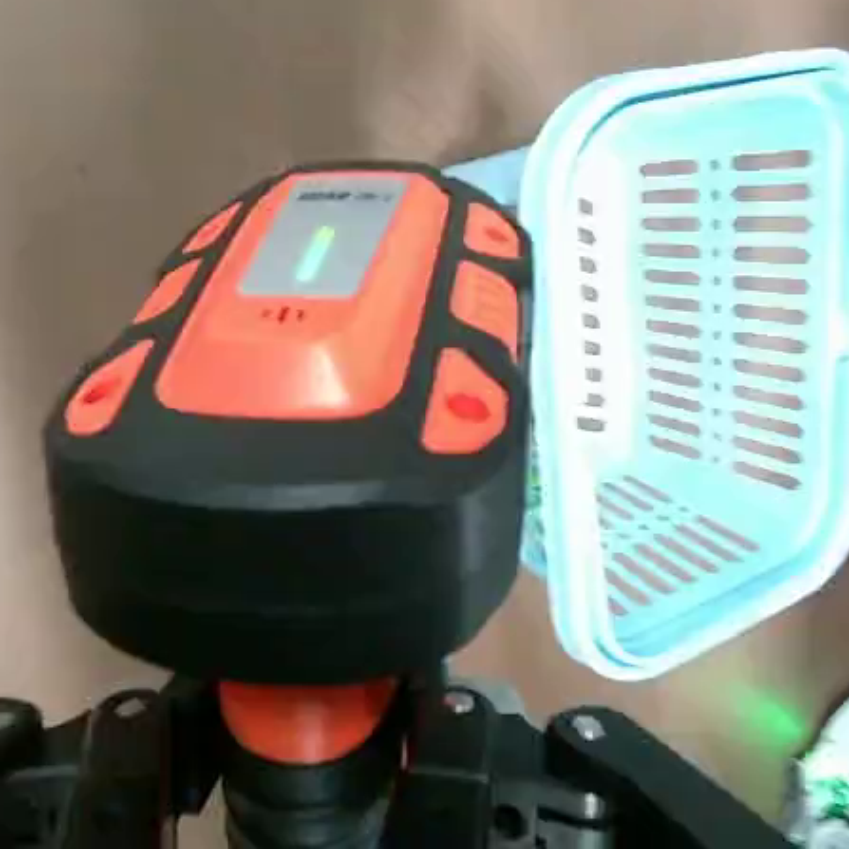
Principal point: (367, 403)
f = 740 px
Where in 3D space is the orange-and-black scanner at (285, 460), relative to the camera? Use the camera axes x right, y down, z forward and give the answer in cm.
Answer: [-0.9, 0.6, 8.0]
